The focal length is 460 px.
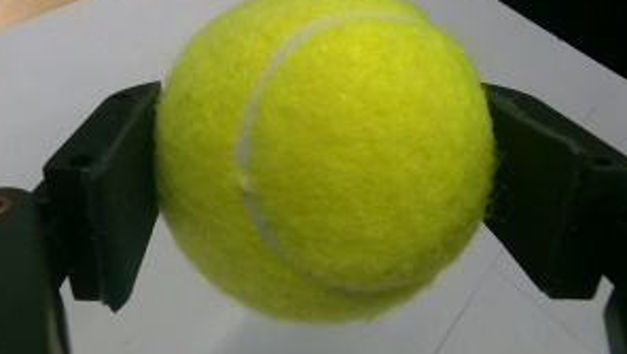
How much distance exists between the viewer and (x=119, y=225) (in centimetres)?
8.1

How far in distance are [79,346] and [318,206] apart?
0.15 metres

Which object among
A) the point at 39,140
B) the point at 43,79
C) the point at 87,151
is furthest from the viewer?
the point at 43,79

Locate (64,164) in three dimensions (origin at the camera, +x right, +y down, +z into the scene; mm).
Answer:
(-41, -2, 74)

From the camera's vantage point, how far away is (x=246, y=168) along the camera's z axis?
0.271ft

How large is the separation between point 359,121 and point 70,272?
0.06 m

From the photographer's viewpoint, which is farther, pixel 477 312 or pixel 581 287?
pixel 477 312

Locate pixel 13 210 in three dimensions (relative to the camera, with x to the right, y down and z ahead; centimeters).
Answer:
(-4.7, 0.5, 6.9)

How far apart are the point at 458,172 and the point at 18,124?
236 millimetres

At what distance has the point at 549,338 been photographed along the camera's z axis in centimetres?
24.2

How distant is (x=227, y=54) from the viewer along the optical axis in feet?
0.28

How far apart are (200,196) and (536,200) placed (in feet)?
0.21

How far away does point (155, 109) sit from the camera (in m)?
0.10

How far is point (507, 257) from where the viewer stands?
26.4 cm

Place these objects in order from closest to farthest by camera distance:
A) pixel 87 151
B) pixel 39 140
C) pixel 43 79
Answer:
pixel 87 151 → pixel 39 140 → pixel 43 79

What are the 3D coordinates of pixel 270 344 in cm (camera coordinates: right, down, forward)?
(-1.9, 7.3, 20.4)

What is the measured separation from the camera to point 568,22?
2.013ft

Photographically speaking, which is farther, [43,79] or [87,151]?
[43,79]

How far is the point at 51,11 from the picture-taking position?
11.18 inches

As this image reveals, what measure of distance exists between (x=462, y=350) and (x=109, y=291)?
190mm

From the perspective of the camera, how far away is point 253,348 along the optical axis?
20.1cm

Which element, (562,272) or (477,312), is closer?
(562,272)
